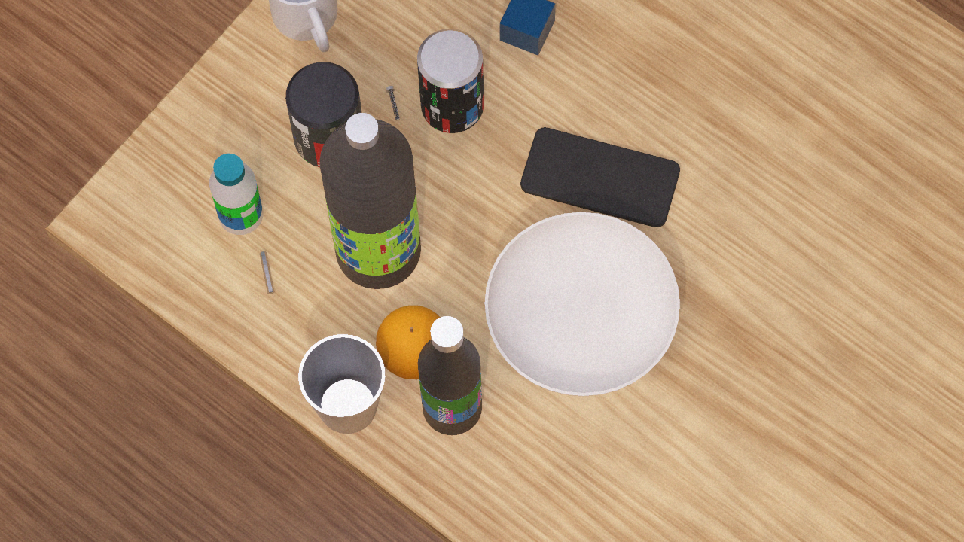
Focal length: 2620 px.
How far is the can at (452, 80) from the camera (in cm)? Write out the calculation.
Actual size ≈ 6.5 cm
Opposite edges: (418, 81), (483, 80)
Size in the image = √((483 - 418)² + (81 - 80)²) = 65 px
Distance from the camera = focal length × actual size / size in the image = 2620 × 6.5 / 65 = 262.0 cm
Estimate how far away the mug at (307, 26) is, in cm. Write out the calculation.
Actual size ≈ 5.8 cm
Opposite edges: (276, 26), (331, 26)
Size in the image = 331 - 276 = 55 px
Distance from the camera = focal length × actual size / size in the image = 2620 × 5.8 / 55 = 276.3 cm
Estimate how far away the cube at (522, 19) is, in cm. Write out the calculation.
Actual size ≈ 5.1 cm
Opposite edges: (504, 12), (550, 30)
Size in the image = √((550 - 504)² + (30 - 12)²) = 49 px
Distance from the camera = focal length × actual size / size in the image = 2620 × 5.1 / 49 = 272.7 cm
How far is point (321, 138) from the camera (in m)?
2.64
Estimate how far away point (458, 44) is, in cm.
263.5
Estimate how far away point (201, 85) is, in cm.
275.7
